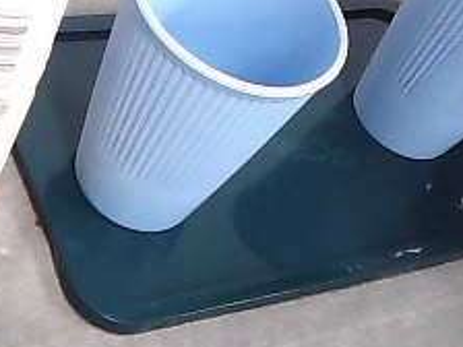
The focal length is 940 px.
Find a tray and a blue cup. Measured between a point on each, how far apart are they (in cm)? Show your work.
Tray: pixel (325, 209), depth ~ 43.6 cm
Blue cup: pixel (230, 32), depth ~ 37.7 cm
Offset across the image ~ 8.8 cm
Depth offset = 43.6 - 37.7 = 5.9 cm
Straight-line distance = sqrt(offset across the image**2 + depth offset**2) = sqrt(8.8**2 + 5.9**2) = 10.6 cm
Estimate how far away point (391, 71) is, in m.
0.45
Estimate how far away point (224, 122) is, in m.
0.32
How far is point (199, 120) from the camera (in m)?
0.32
